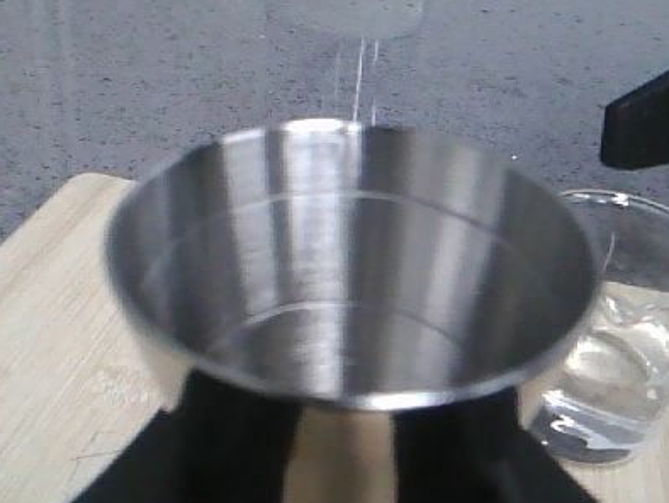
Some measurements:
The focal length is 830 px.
### Quick one: pixel (460, 425) nearer the lens than pixel (474, 276)? Answer yes or no.
Yes.

### Could you estimate how far pixel (595, 422) is from the camera (cm)? Answer in a sentence.
The depth is 25 centimetres.

### Can you tell me which is farther away, pixel (279, 254) or pixel (39, 208)? Tell me briefly.
Looks like pixel (39, 208).

### Distance of pixel (607, 486) from the lens (cm)? Tell me briefly.
23 centimetres from the camera.

### Estimate the camera's range to pixel (620, 262). In cm, please. Tell me briefly.
Maybe 24 centimetres.

### Give an estimate of the distance between pixel (460, 425) and pixel (595, 422). In cm, please. Tell me briefly.
Just about 19 centimetres.

